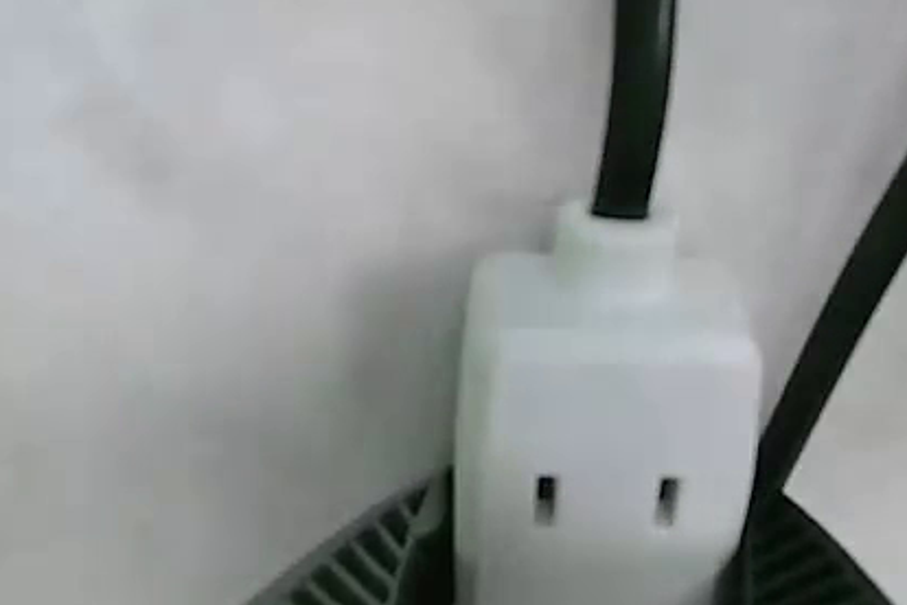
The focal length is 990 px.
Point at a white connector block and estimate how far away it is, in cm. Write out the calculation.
Location: (610, 351)
Endpoints: (459, 441), (752, 456)
Apparent span = sqrt((752 - 459)**2 + (456 - 441)**2) = 293 px
Actual span ~ 3.0 cm
Distance from the camera = focal length * actual span / apparent span = 990 * 3.0 / 293 = 10.1 cm
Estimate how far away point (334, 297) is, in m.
0.112
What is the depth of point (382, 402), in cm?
12.2
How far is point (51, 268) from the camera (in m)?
0.105
